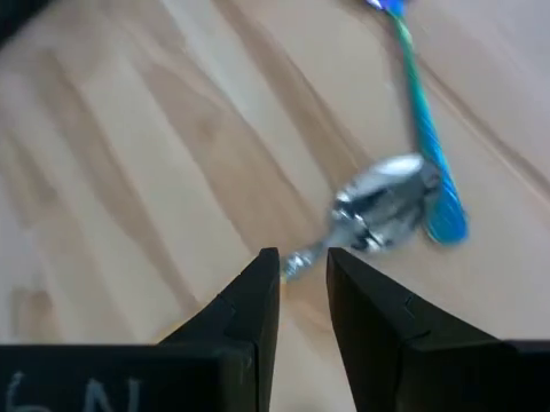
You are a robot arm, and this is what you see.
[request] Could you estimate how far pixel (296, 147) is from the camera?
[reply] 8.7 inches
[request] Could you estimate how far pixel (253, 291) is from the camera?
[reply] 3.0 inches
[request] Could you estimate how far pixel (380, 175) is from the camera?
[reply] 7.8 inches
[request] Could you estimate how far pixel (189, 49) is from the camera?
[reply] 10.0 inches
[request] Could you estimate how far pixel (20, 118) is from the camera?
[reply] 11.2 inches
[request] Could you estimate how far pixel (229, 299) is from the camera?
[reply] 2.9 inches
